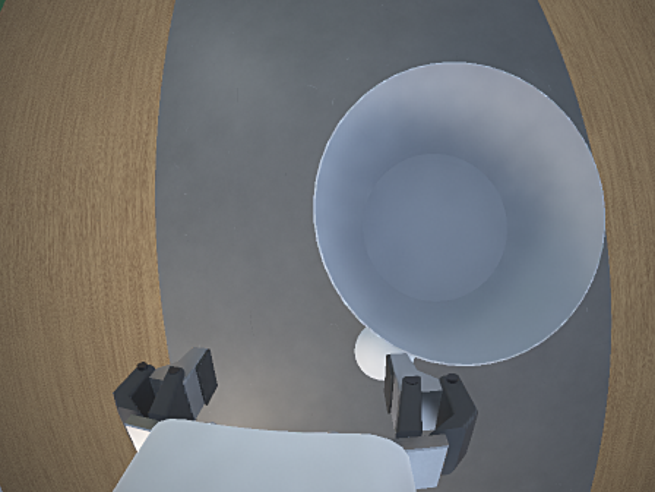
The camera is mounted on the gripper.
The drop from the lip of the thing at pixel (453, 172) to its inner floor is 166 mm.
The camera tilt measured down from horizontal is 81°.
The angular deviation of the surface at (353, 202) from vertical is 13°.
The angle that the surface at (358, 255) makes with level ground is 75°.
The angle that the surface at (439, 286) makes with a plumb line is 90°.
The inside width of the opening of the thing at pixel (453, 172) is 226 mm.
